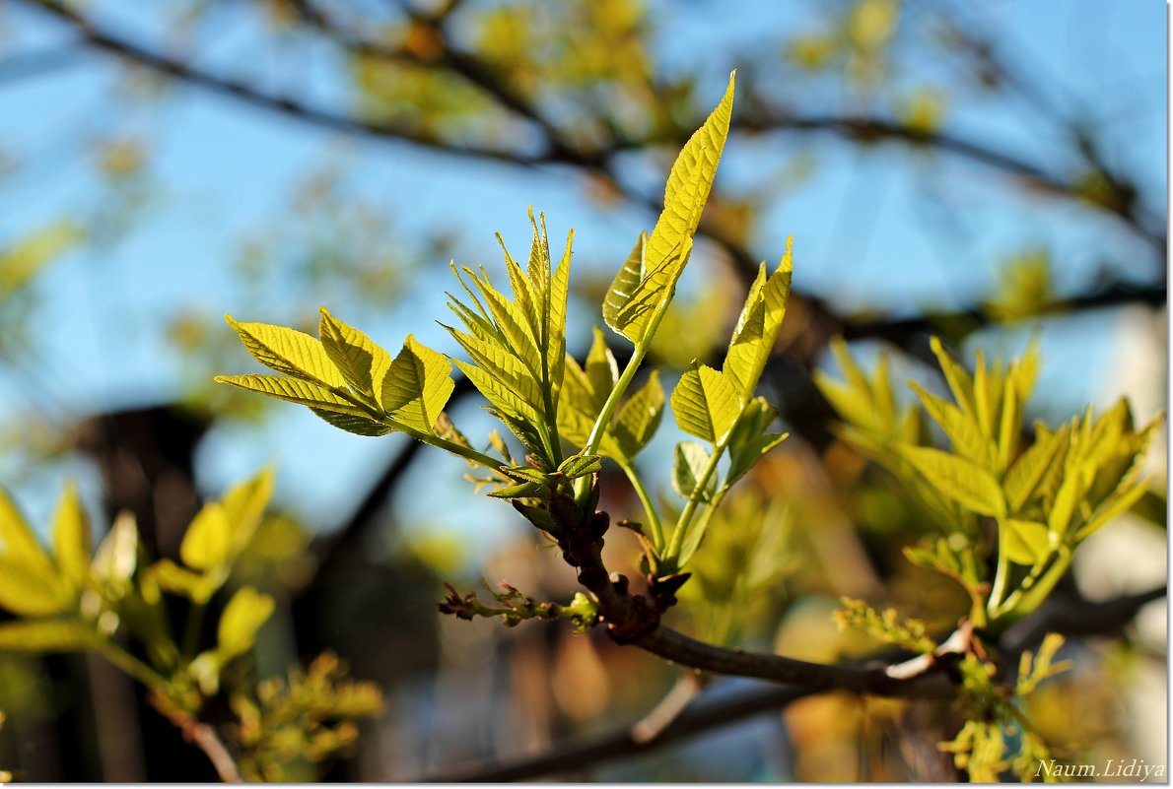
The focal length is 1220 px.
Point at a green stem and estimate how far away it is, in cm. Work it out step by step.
Location: (692, 504)
Edges: (666, 562), (729, 430)
Size in pixels = √((729 − 666)² + (562 − 430)²) = 146 px
Physical size ≈ 2.7 cm
Depth = focal length × physical size / size in pixels = 1220 × 2.7 / 146 = 22.6 cm
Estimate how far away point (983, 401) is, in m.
0.279
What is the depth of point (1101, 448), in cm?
26.2
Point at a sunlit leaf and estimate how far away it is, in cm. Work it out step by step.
Location: (289, 352)
Edges: (224, 318), (345, 380)
Size in pixels = √((345 − 224)² + (380 − 318)²) = 136 px
Physical size ≈ 2.2 cm
Depth = focal length × physical size / size in pixels = 1220 × 2.2 / 136 = 19.7 cm
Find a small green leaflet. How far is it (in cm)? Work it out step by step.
Location: (670, 231)
Edges: (623, 334), (733, 74)
Size in pixels = √((733 − 623)² + (334 − 74)²) = 282 px
Physical size ≈ 4.5 cm
Depth = focal length × physical size / size in pixels = 1220 × 4.5 / 282 = 19.5 cm
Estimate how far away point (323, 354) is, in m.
0.204
